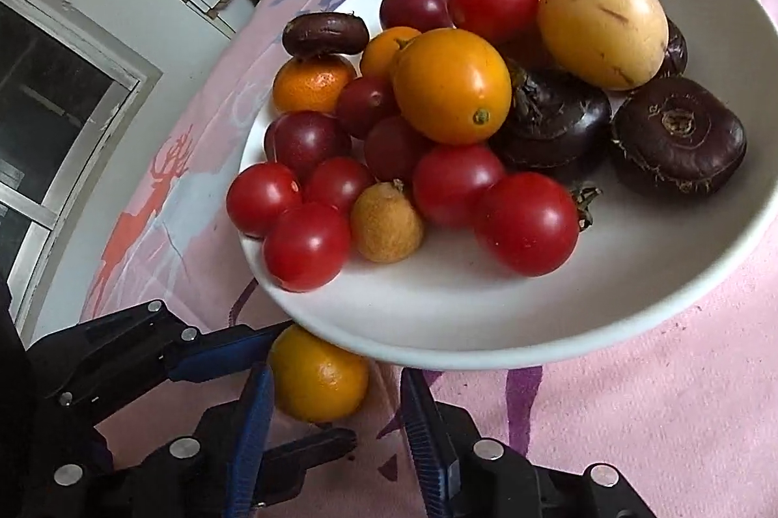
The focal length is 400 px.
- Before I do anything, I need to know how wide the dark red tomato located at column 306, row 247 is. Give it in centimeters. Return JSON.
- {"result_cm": 2.8}
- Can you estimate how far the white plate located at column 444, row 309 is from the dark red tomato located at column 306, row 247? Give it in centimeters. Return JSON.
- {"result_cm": 4.9}
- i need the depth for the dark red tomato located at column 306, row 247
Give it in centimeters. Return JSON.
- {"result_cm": 13.3}
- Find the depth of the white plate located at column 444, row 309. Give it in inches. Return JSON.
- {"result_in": 4.8}
